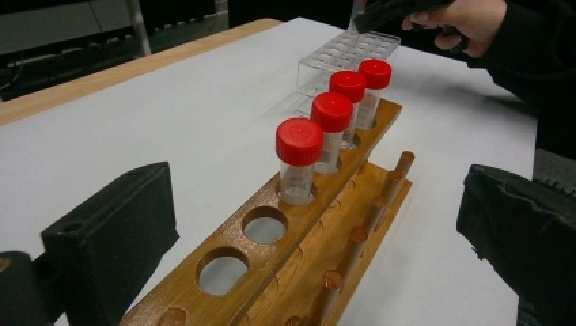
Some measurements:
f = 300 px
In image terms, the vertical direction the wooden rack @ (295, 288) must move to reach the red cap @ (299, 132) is up.
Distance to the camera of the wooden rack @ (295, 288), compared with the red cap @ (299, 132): farther.
